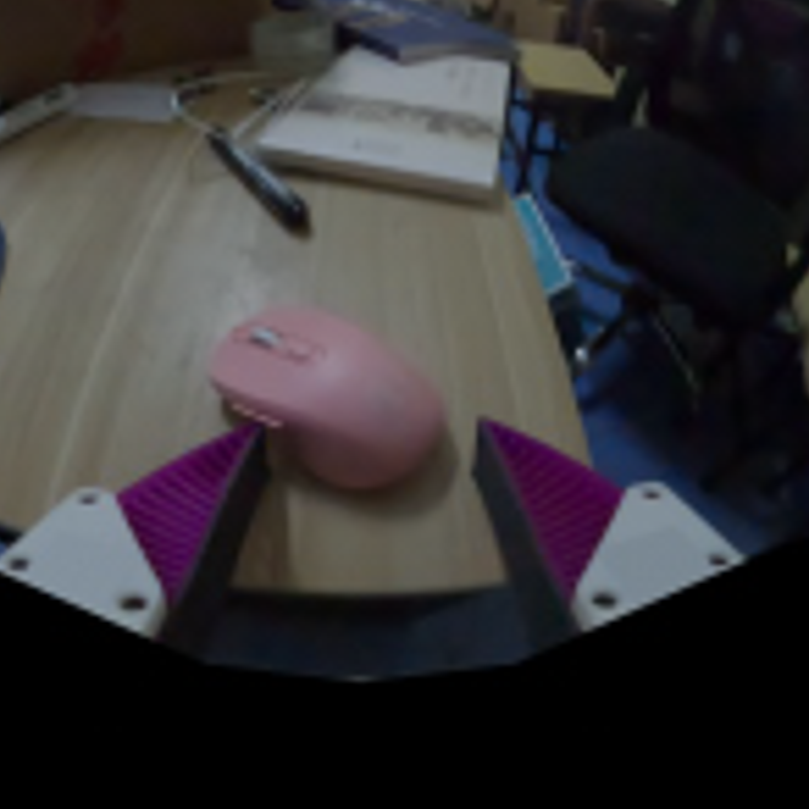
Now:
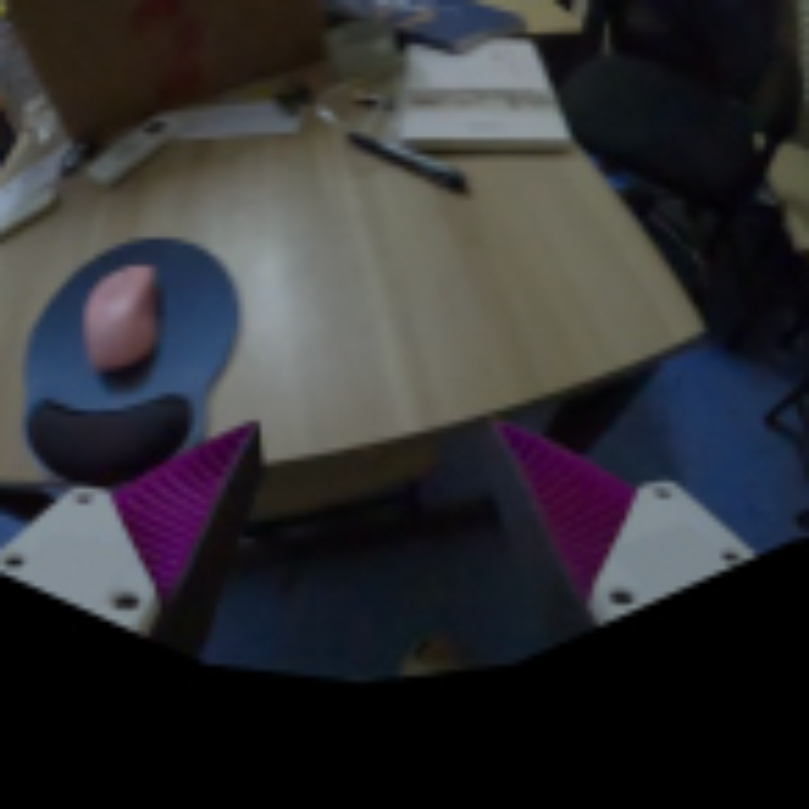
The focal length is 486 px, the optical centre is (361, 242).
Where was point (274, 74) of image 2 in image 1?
[197, 59]
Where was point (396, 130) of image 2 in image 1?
[261, 135]
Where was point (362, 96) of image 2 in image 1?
[257, 94]
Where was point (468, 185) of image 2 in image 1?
[309, 221]
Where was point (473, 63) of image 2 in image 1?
[416, 76]
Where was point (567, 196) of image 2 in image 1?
[453, 270]
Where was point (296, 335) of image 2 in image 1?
[10, 357]
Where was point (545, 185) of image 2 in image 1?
[427, 246]
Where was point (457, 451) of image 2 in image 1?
hidden
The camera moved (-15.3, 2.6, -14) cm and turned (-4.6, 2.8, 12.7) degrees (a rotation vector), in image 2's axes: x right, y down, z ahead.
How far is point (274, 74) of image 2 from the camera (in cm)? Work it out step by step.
In image 1: (197, 59)
Lens distortion: too large to triangulate
Estimated depth: about 66.4 cm
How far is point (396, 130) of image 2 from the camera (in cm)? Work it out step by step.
In image 1: (261, 135)
Lens distortion: small
Corrected for the turn = (261, 135) rotated by (4.6, -2.8, -12.7) degrees = (208, 120)
Parallax in x = 208 - 396 = -188 px
Pixels from centre = 208 - 361 = -153 px
Depth = (focal length * move right - pixels from centre * move ahead) / parallax = (486 * (-15.3) - (-153) * (-14)) / (-188) = (-7435.8 - 2142) / (-188) = -9577.8 / (-188) = 50.9 cm
